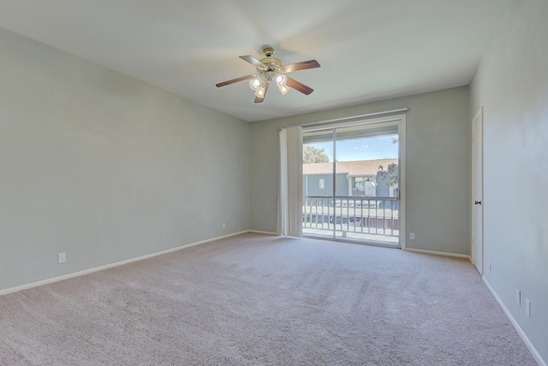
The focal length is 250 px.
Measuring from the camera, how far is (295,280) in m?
3.03

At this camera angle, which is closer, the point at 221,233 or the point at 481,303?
the point at 481,303

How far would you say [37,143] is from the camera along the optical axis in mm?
2685

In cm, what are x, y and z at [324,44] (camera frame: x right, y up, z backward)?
(55, 152, -279)

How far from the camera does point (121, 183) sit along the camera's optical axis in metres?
3.50

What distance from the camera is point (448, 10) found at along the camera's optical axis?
7.51ft

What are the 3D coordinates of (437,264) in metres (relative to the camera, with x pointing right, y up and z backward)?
(2.29, -1.15, -3.65)

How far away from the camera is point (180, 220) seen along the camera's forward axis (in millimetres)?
4353

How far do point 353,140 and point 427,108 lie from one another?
1.34 meters

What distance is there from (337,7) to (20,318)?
12.4 ft

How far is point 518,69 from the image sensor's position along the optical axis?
201 cm

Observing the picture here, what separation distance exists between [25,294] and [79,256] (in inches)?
24.5

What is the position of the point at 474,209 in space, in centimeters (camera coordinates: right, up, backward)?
(277, -36, -360)

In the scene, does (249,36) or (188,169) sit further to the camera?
(188,169)

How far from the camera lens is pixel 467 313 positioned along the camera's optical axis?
229cm

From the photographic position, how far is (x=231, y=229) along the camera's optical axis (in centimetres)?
555

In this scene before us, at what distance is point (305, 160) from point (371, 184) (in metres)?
1.51

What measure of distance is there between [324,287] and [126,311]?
1.96 metres

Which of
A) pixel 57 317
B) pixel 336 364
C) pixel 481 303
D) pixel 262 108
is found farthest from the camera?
pixel 262 108

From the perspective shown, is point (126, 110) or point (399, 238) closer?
point (126, 110)

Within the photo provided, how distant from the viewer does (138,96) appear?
370cm

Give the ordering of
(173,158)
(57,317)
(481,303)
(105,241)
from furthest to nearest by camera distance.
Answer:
(173,158) > (105,241) > (481,303) > (57,317)

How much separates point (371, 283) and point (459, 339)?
1.09 m
